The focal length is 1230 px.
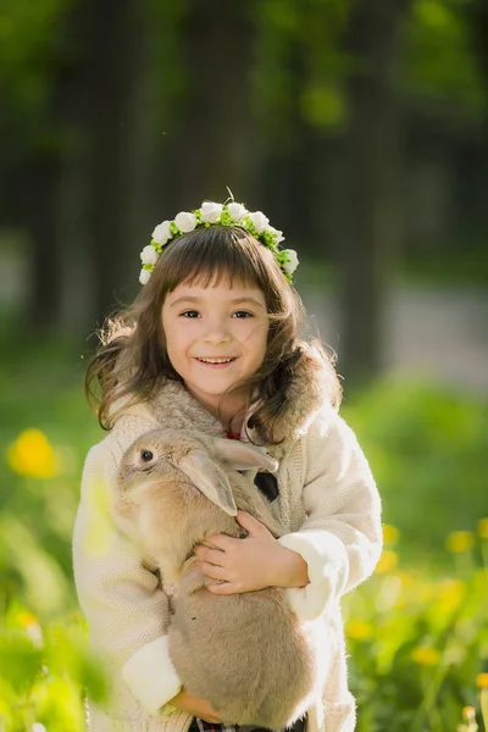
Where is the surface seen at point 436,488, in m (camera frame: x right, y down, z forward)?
(1.29, 0.83, 8.30)

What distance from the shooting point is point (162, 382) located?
3.04 metres

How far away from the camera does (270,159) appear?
116ft

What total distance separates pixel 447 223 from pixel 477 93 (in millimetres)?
17737

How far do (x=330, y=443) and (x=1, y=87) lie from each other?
1550 centimetres

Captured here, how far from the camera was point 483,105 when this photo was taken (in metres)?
24.4

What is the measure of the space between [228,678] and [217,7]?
10047mm

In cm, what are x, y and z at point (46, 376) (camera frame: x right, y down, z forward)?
(-238, 13, 1488)

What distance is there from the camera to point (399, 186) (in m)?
30.3

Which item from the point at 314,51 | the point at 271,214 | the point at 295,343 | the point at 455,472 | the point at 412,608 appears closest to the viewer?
the point at 295,343

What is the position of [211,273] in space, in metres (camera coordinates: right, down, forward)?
(-0.08, -0.22, 2.92)

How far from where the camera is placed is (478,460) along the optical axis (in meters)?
9.38

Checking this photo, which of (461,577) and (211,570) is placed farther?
(461,577)

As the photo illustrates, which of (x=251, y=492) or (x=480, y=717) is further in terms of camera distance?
(x=480, y=717)

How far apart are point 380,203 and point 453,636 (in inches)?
332

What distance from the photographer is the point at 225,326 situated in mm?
2928

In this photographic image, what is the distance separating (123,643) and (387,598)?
2.05 m

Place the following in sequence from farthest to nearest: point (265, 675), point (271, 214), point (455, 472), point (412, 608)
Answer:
1. point (271, 214)
2. point (455, 472)
3. point (412, 608)
4. point (265, 675)

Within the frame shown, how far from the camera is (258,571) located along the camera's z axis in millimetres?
2688

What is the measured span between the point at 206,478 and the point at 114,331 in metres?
0.86

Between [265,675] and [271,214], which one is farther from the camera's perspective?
[271,214]

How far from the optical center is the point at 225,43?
11.8m

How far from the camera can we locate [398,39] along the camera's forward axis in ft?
39.5
